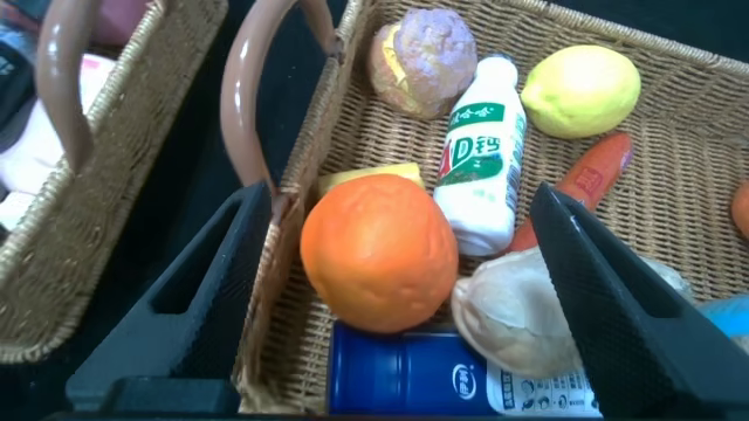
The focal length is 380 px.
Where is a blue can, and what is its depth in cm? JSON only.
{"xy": [409, 374], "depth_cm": 17.2}
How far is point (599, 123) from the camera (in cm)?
26.7
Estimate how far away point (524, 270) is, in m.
0.166
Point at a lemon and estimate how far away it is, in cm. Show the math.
Position in the image: (582, 90)
Edge pixels: (581, 45), (581, 137)
Apparent span = 137 - 45 = 92 px
Physical span ≈ 6.5 cm
Distance from the camera = focal length × physical span / apparent span = 380 × 6.5 / 92 = 26.8 cm
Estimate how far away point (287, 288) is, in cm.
23.0
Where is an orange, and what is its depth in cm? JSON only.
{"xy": [377, 253], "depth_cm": 15.7}
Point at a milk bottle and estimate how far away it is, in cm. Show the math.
Position in the image: (482, 152)
Edge pixels: (443, 150), (521, 160)
Apparent span = √((521 - 443)² + (160 - 150)²) = 79 px
Physical span ≈ 4.8 cm
Distance from the camera = focal length × physical span / apparent span = 380 × 4.8 / 79 = 23.1 cm
